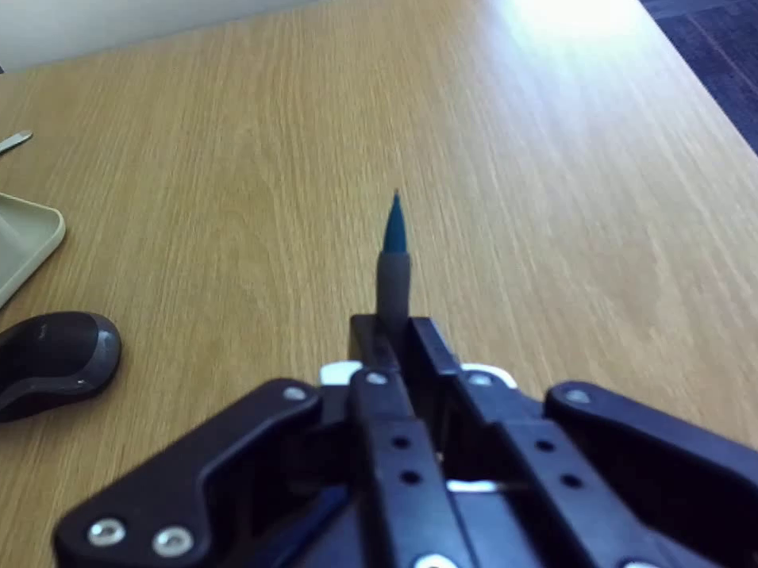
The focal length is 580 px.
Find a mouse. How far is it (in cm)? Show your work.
Position in the image: (43, 363)
Opposite edges: (26, 319), (52, 409)
Size in pixels = sqrt((52 - 26)**2 + (409 - 319)**2) = 94 px
Real size ~ 5.4 cm
Distance = focal length * real size / size in pixels = 580 * 5.4 / 94 = 33.3 cm
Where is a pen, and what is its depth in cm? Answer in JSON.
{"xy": [394, 278], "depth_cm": 15.6}
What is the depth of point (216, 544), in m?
0.090
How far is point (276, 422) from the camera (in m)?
0.111
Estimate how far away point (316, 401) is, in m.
0.120
